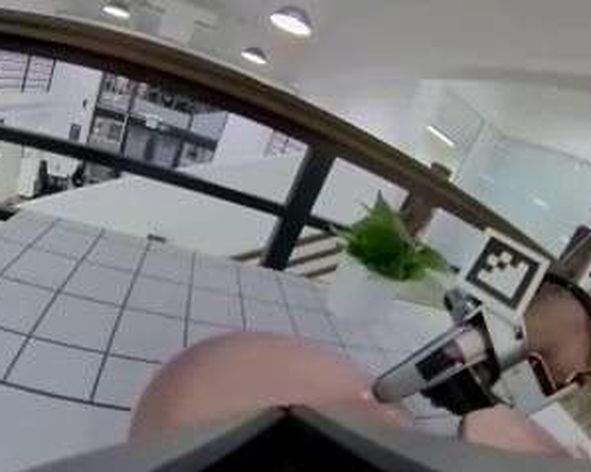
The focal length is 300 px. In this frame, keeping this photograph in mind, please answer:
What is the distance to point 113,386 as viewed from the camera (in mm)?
186

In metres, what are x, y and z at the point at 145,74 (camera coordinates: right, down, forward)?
(-0.265, -0.298, 0.467)

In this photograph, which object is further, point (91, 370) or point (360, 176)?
point (360, 176)

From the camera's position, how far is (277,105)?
55.8 cm

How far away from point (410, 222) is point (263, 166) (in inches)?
54.62

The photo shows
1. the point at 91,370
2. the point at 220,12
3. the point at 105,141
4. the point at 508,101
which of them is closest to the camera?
the point at 91,370

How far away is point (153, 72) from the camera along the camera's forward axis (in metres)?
0.468

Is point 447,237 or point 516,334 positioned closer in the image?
point 516,334

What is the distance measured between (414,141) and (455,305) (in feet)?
11.762

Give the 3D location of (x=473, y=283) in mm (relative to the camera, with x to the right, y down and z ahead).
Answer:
(154, 39, 235)

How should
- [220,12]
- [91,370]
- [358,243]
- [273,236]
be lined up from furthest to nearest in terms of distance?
[220,12]
[273,236]
[358,243]
[91,370]

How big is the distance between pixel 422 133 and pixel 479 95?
96.8 cm

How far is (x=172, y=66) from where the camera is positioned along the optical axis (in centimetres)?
47.1

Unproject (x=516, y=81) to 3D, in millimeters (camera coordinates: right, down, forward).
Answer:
(1750, -1244, 1946)

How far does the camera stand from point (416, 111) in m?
3.294

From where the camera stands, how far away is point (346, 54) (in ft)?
13.540

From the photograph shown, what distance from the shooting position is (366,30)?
3.715 m

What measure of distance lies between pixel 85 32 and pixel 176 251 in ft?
1.413

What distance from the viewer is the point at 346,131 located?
0.626m

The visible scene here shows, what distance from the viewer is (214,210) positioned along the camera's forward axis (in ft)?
7.085

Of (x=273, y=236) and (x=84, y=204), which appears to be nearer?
(x=273, y=236)

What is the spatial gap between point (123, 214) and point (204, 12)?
17.173ft

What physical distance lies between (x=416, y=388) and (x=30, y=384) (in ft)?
1.040
